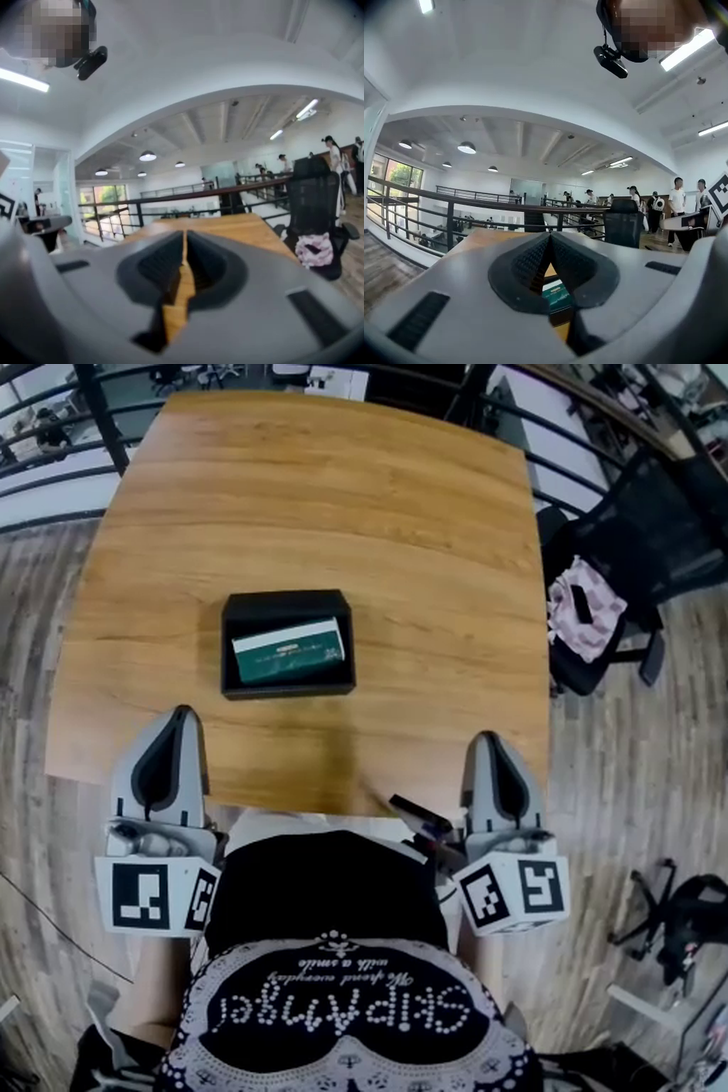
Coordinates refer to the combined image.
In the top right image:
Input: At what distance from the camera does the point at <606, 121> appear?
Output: Roughly 157 cm
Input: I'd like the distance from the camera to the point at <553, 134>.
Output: Roughly 425 cm
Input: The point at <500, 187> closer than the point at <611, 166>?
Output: No
